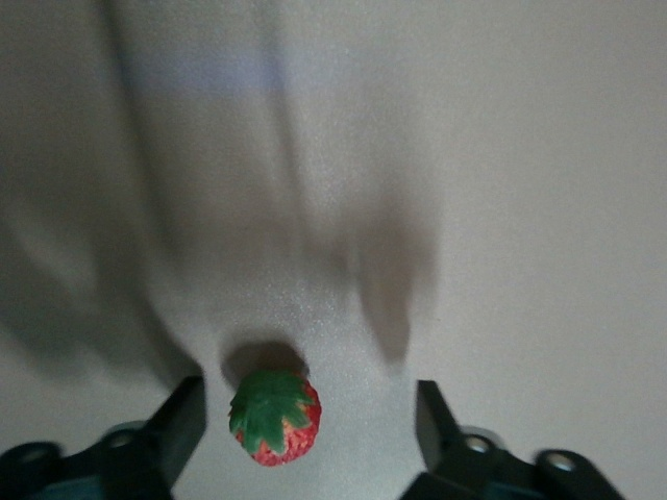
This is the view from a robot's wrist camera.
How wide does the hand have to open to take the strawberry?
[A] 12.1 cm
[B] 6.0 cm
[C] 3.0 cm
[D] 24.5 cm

C

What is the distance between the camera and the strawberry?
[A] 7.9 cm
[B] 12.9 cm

B

